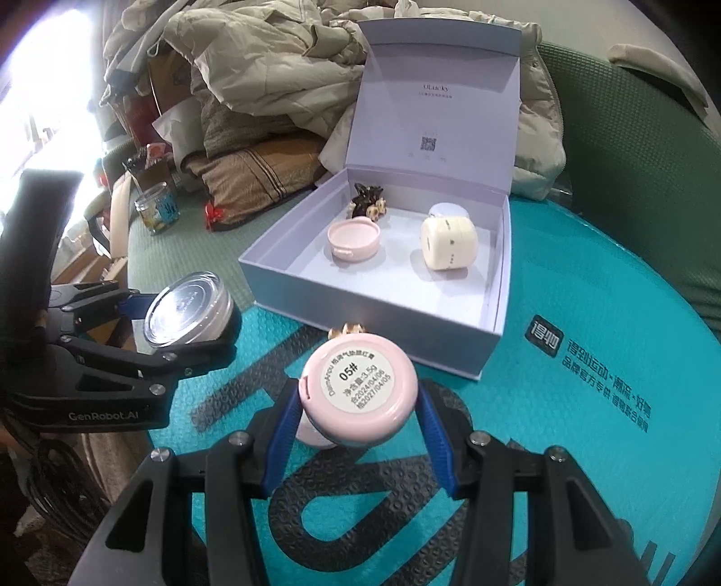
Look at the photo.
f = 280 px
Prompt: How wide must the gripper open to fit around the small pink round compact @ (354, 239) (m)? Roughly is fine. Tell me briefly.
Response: 0.06m

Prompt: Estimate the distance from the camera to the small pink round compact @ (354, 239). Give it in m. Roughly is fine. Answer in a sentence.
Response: It's 0.29m away.

